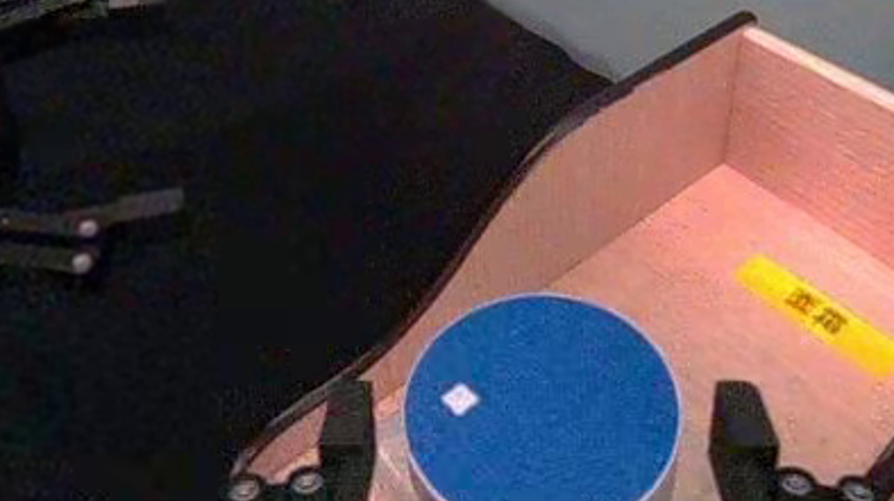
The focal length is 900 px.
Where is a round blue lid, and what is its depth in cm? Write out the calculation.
Pixel: (541, 413)
Edges: (405, 417), (679, 417)
Apparent size = 679 - 405 = 274 px
Real size: about 4.6 cm
Distance = focal length * real size / apparent size = 900 * 4.6 / 274 = 15.1 cm
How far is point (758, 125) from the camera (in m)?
0.280
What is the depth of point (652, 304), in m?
0.256
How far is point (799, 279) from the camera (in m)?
0.260
